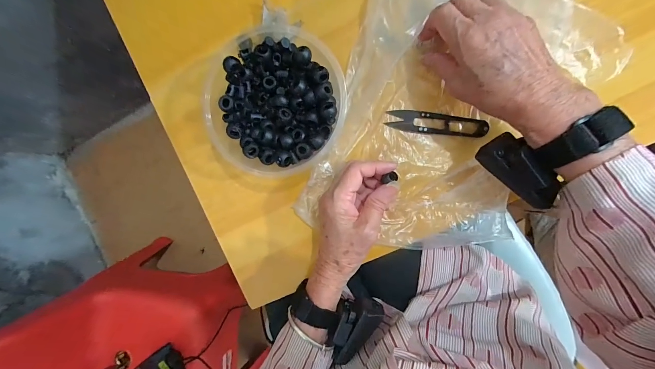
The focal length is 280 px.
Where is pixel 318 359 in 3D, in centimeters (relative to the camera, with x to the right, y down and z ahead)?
(-0.9, 17.7, 27.8)

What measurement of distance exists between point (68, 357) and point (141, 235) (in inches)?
20.18

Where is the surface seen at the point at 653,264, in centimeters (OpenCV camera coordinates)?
(21.5, 5.3, 18.2)

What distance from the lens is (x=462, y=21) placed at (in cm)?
22.5

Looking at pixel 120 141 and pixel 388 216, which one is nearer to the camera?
pixel 388 216

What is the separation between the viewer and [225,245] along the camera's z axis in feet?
1.15

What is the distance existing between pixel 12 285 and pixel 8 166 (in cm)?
34.9

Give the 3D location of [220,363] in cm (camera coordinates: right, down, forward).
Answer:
(-23.9, 40.1, 61.6)

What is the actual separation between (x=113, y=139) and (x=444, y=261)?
1.08m

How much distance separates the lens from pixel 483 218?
282mm

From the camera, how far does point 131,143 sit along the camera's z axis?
0.95m

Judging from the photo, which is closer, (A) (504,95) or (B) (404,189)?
(A) (504,95)

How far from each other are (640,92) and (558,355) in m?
0.27

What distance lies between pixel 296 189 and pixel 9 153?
1031 millimetres

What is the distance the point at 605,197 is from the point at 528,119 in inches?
2.90

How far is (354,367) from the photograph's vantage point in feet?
0.94

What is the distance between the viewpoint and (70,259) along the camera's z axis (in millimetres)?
878

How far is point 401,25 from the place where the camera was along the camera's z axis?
9.91 inches

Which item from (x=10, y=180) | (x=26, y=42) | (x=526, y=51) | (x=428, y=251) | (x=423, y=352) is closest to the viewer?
(x=526, y=51)

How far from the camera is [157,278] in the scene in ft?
2.44

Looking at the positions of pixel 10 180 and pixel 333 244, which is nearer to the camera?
pixel 333 244

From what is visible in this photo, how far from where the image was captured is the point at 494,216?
27.8cm

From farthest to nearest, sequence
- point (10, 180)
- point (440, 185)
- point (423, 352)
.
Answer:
1. point (10, 180)
2. point (440, 185)
3. point (423, 352)
